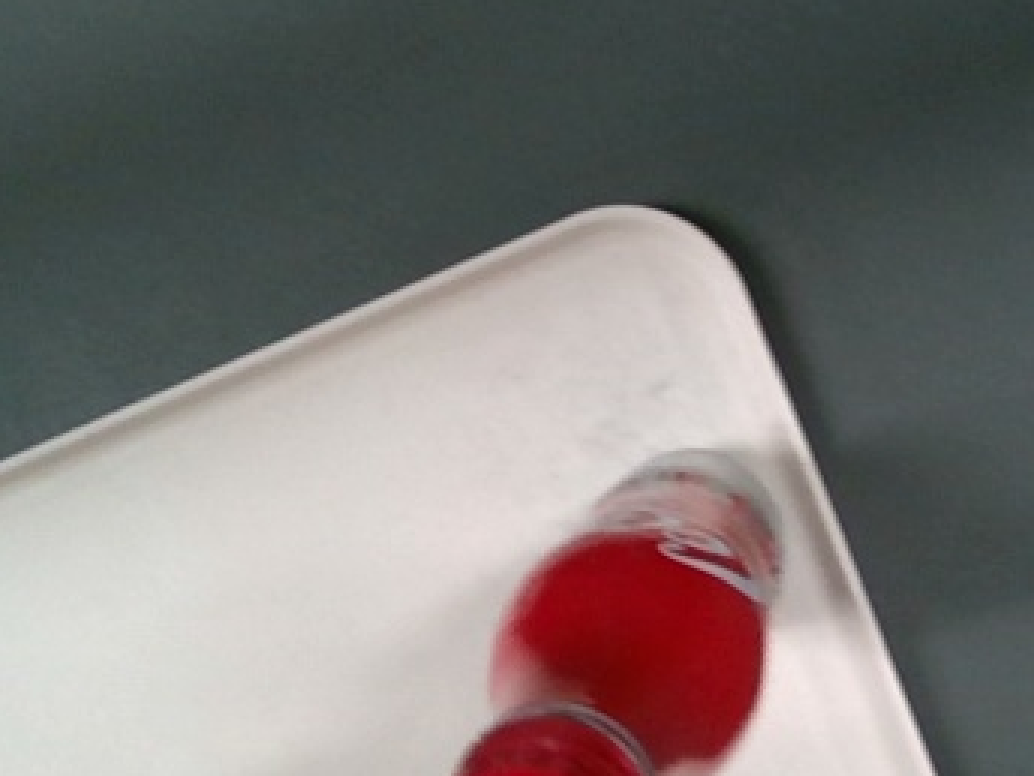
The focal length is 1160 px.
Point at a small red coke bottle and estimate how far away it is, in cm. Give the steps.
Location: (626, 684)
Edge pixels: (503, 627), (706, 771)
Size in the image = sqrt((706 - 503)**2 + (771 - 627)**2) = 249 px
True size ~ 4.5 cm
Depth = focal length * true size / size in the image = 1160 * 4.5 / 249 = 21.0 cm
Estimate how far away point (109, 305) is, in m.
0.331
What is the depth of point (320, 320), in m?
0.325
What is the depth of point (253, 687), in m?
0.341
